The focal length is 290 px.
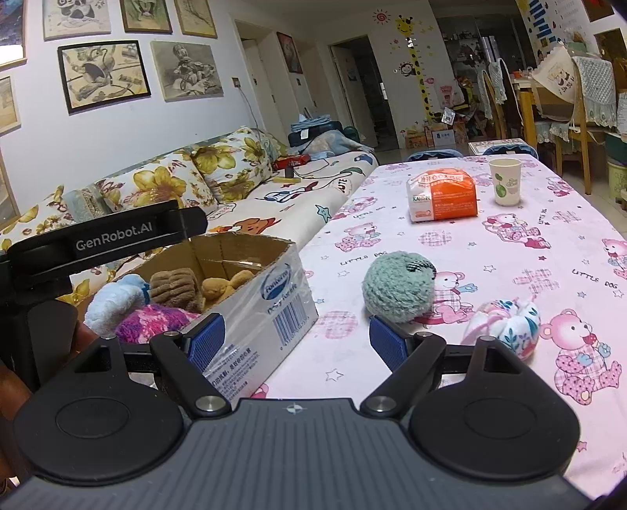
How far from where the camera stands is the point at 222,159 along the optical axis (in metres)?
1.321

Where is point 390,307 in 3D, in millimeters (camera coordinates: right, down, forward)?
(71, 45, 215)

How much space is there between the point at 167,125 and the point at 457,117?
3154 millimetres

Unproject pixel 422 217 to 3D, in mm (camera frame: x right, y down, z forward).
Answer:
(178, -45, 391)

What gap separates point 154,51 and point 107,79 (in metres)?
0.375

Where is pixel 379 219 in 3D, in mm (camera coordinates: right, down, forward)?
(132, -49, 462)

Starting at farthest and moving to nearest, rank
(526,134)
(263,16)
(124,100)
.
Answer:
(263,16) > (526,134) > (124,100)

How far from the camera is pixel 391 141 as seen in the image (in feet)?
12.568

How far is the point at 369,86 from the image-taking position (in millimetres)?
3679

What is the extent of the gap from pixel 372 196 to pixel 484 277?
1.244 ft

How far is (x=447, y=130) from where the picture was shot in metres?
2.924

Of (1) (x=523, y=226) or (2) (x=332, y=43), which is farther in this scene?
(2) (x=332, y=43)

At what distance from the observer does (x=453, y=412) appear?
4.8 cm

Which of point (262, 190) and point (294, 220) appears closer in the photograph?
point (294, 220)

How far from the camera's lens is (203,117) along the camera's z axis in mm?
1563

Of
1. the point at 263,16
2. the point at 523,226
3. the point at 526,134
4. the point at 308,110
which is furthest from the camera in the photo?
the point at 308,110

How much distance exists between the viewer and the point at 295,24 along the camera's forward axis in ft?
8.739

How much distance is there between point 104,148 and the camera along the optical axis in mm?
1023

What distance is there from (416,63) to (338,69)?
1.050 metres

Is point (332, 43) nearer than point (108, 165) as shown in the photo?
No

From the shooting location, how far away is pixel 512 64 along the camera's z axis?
250.7 centimetres

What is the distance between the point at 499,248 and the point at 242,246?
283mm

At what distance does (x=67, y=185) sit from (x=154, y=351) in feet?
4.073
